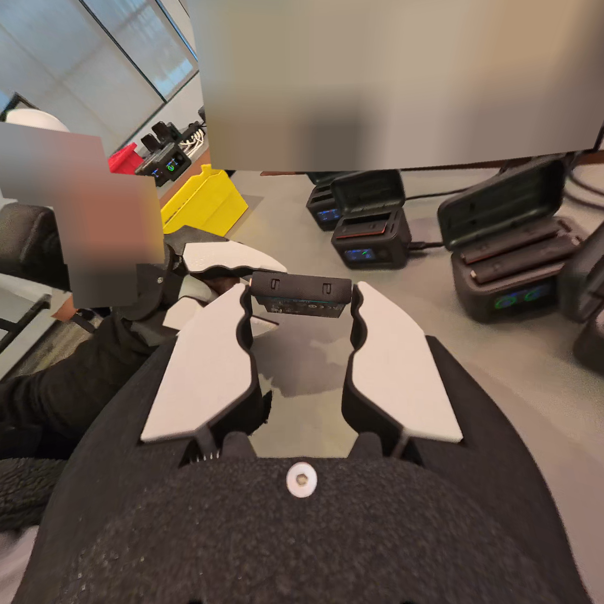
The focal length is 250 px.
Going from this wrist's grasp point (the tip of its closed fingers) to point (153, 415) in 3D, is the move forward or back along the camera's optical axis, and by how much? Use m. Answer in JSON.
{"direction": "back", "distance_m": 0.079}

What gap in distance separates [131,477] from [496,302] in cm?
22.4

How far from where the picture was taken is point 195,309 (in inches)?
7.85

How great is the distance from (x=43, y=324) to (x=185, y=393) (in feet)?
14.184

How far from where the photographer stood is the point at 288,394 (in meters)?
0.272

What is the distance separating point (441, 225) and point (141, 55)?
14.808 feet

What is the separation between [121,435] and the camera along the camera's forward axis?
6.1cm

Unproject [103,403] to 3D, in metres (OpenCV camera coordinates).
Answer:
(-0.247, 0.127, 0.315)

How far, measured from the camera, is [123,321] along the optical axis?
28.3cm

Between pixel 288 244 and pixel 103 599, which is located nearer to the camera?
pixel 103 599

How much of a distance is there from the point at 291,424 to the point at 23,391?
13.86 inches

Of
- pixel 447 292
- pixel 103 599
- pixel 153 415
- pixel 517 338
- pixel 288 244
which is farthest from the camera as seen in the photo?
pixel 288 244

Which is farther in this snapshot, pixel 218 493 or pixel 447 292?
pixel 447 292

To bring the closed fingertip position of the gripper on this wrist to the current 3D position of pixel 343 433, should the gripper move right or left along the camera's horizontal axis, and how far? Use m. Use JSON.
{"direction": "right", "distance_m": 0.036}

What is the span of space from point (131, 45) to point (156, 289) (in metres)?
4.439

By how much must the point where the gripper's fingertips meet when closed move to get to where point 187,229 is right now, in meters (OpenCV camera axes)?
(-0.099, -0.055, 0.075)

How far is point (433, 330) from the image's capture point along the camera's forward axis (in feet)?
0.752

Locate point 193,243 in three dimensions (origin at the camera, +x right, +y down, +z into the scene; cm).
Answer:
(-9.1, -5.0, 21.3)

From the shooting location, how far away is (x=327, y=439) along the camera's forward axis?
0.227 m

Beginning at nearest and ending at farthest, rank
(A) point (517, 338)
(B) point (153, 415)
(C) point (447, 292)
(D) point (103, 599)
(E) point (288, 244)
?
(D) point (103, 599)
(B) point (153, 415)
(A) point (517, 338)
(C) point (447, 292)
(E) point (288, 244)

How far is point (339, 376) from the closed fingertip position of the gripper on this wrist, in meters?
0.142

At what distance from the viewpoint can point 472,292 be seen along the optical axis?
0.181 meters

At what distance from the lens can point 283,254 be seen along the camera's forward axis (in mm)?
410

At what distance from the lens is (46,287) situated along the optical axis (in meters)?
2.773

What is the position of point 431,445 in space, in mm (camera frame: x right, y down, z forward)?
(30, 33, 59)

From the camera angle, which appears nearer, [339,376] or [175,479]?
[175,479]

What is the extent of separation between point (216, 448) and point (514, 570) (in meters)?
0.062
